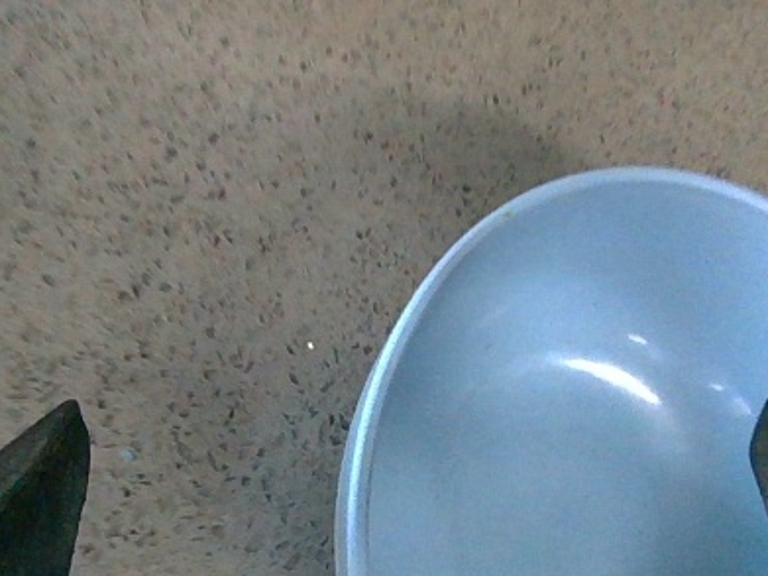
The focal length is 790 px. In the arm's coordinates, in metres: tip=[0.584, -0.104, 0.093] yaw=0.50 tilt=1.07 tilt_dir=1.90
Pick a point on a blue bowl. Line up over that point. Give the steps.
Blue bowl: pixel (558, 551)
Spot straight below the gripper: (364, 462)
Error right in the image ≈ 0.062 m
Error up in the image ≈ -0.002 m
Image right, in the arm's axes = (cos(yaw), sin(yaw)) = (cos(0.50), sin(0.50)) = (0.878, 0.479)
Image up, in the arm's axes = (-sin(yaw), cos(yaw)) = (-0.479, 0.878)
Move = error right × image right + error up × image up = 0.062 × (0.878, 0.479) + (-0.002) × (-0.479, 0.878) = (0.055, 0.028) m
New position = tip + move = (0.584, -0.104) + (0.055, 0.028) = (0.639, -0.076) m
Length of the move = √(0.055² + 0.028²) = 0.062 m
Lined up to begin with (within 0.02 m)? 0.062 ≥ 0.02, so no
